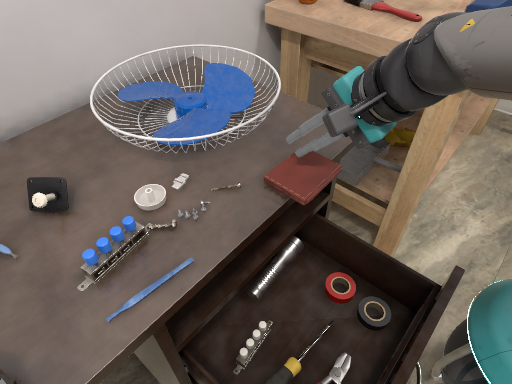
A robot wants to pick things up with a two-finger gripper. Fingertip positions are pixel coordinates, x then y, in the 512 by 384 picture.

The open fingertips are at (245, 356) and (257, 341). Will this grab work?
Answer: No

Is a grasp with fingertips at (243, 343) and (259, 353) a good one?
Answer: Yes

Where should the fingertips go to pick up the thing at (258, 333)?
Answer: [[245, 338], [262, 350]]

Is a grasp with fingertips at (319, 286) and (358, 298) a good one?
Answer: Yes

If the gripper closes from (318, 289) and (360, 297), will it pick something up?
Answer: Yes

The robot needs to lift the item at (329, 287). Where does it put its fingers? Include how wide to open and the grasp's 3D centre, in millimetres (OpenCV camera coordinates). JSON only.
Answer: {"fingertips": [[325, 276], [350, 305]], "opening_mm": 77, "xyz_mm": [171, 206, 732]}

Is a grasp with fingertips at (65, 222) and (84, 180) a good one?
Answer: No

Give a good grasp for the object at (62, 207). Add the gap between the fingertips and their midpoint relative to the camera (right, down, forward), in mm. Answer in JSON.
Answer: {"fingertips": [[22, 200], [75, 194]], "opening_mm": 72, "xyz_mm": [-294, 8, 497]}

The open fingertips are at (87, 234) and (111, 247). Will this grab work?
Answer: No

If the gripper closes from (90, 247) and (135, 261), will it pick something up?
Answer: Yes

